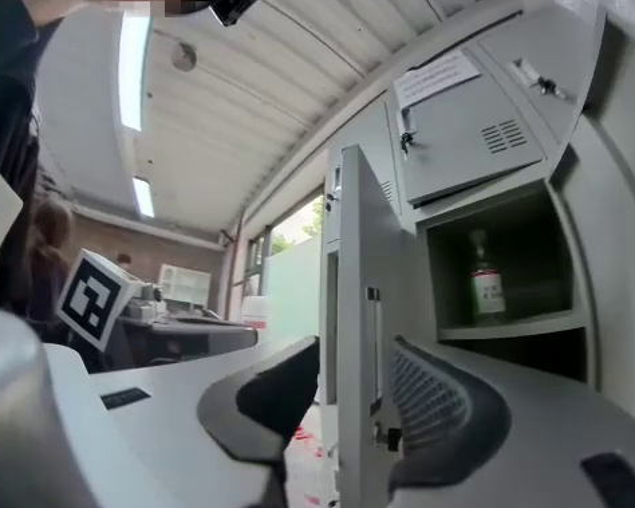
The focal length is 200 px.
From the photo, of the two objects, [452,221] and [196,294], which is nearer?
[452,221]

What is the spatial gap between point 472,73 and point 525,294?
0.615 metres

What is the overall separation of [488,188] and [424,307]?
23.7cm

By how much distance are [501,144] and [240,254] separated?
3.968 metres

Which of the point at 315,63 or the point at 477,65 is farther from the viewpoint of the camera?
the point at 315,63

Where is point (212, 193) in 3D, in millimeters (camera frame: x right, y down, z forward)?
(-1549, -843, 2774)

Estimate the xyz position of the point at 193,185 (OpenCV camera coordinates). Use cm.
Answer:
(-176.8, -91.7, 260.4)

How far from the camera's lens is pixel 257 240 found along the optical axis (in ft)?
11.627

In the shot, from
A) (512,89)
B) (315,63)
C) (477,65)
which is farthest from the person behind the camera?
(315,63)

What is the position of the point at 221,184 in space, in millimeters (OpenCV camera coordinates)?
(-1317, -912, 2579)

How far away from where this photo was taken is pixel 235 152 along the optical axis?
6.816 feet

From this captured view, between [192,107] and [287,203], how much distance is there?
1.469 meters

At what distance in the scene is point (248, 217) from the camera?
121.67 inches

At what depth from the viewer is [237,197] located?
9.328 ft

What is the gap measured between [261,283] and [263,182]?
58.33 inches

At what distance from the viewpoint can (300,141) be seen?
1.910m

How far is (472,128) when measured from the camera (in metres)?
0.280

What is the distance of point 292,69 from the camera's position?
4.093 feet

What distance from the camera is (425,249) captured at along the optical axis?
0.352 metres

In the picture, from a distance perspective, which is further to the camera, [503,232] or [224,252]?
[224,252]

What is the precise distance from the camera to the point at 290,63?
1.210m

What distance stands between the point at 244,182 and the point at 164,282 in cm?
276.2

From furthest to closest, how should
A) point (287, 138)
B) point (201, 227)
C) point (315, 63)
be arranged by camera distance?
point (201, 227) > point (287, 138) > point (315, 63)
